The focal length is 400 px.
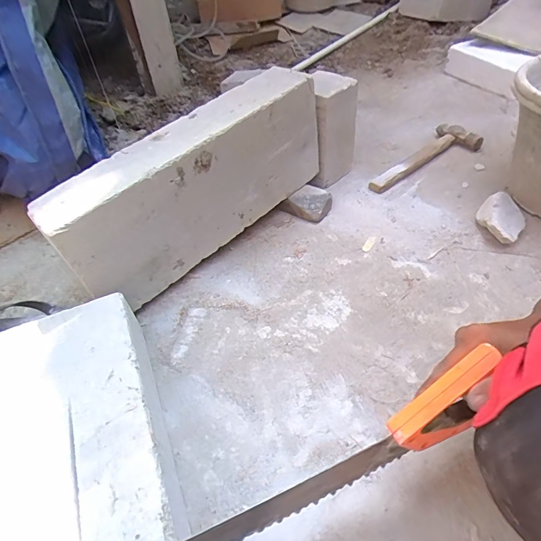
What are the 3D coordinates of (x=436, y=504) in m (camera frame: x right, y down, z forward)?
(0.182, 0.257, 0.437)

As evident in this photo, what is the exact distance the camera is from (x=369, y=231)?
0.749 m

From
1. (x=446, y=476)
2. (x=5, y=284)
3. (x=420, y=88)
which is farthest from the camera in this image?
(x=420, y=88)

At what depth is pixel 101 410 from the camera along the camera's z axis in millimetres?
439

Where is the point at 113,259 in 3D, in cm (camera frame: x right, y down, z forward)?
(-22.8, -1.6, 57.5)

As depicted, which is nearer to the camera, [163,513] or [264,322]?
[163,513]

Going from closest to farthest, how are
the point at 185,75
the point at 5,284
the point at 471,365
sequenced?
the point at 471,365
the point at 5,284
the point at 185,75

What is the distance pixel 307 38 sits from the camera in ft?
4.850

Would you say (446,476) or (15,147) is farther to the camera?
(15,147)

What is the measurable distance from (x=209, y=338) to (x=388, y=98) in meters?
0.896

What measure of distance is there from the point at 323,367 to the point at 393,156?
0.577 meters

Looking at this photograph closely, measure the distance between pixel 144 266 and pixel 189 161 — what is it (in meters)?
0.176

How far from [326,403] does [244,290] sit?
23.8cm

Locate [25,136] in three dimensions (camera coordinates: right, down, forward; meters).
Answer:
(-0.460, -0.251, 0.746)

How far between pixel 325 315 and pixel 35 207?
1.463ft

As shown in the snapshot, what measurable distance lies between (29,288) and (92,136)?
1.558 feet

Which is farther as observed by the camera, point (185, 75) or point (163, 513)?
point (185, 75)

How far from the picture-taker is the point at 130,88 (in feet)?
4.117

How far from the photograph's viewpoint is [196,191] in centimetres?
62.0

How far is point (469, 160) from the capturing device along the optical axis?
87.8 centimetres

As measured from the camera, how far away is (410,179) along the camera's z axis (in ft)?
2.778

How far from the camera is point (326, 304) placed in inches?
25.41

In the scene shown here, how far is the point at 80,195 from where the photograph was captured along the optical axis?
53.5 cm
